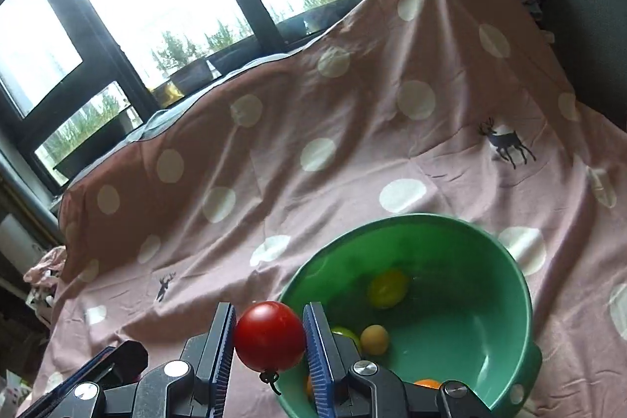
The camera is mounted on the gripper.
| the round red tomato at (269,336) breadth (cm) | 2.9 |
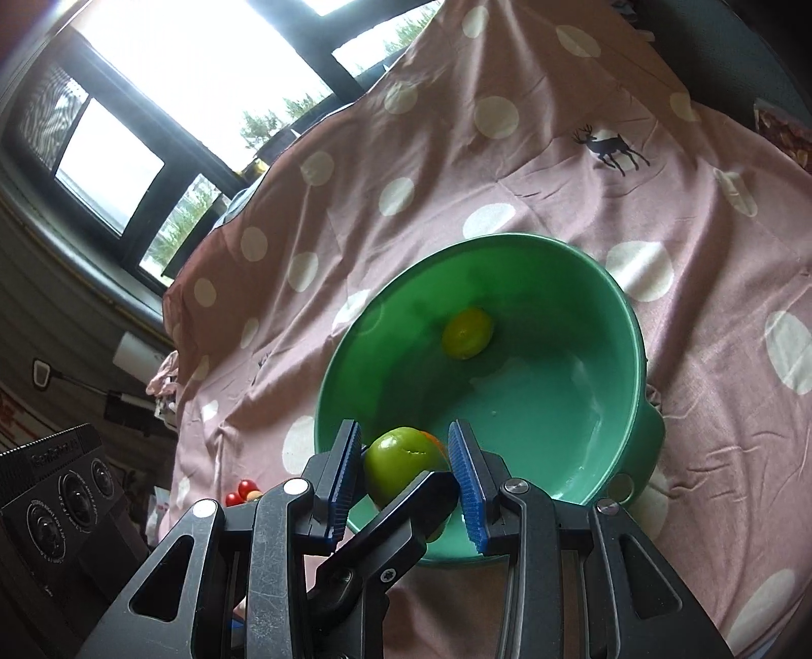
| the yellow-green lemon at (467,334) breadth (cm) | 4.5 |
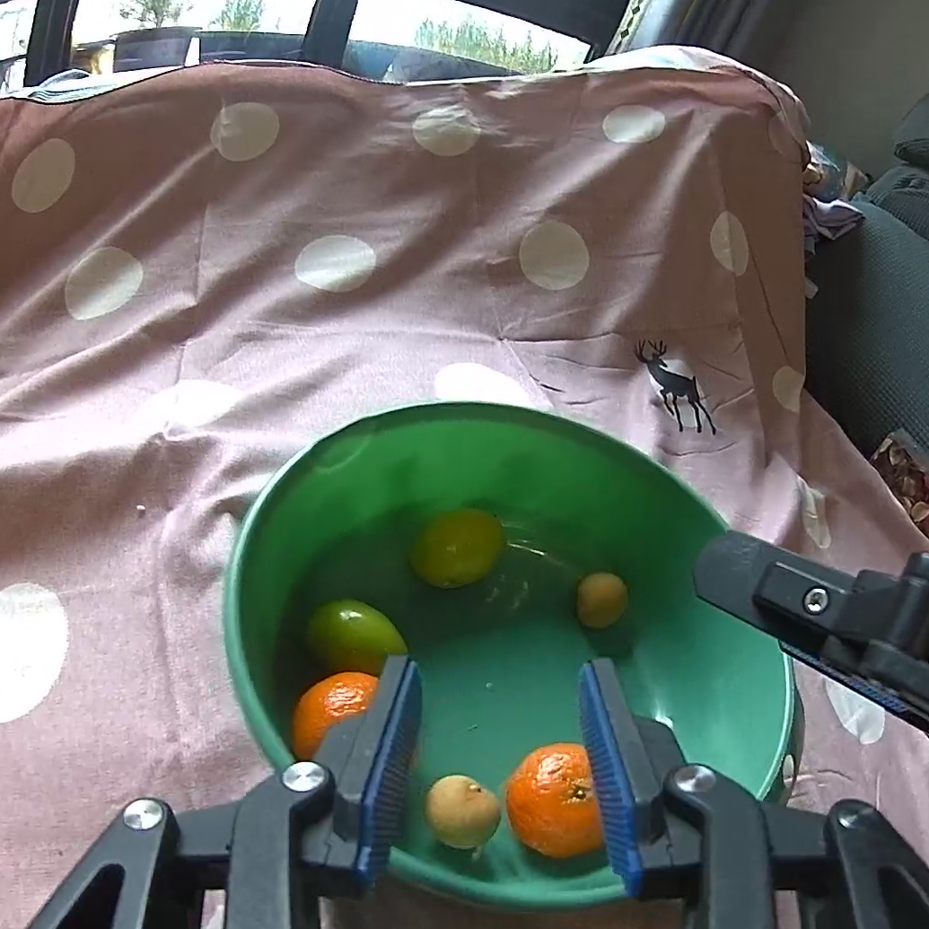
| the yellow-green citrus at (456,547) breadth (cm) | 4.6 |
